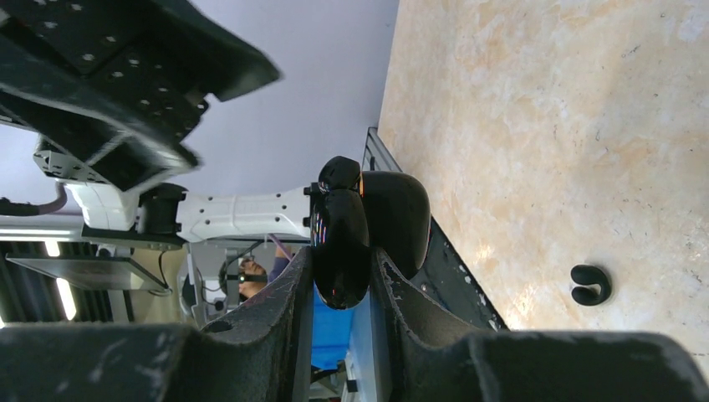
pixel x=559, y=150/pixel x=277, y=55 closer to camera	pixel x=559, y=150
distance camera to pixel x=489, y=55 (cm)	36.4
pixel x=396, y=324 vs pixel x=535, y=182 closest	pixel x=396, y=324
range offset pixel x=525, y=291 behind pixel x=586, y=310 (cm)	5.9
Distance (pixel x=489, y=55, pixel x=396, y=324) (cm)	35.8
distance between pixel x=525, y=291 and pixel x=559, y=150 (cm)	11.8
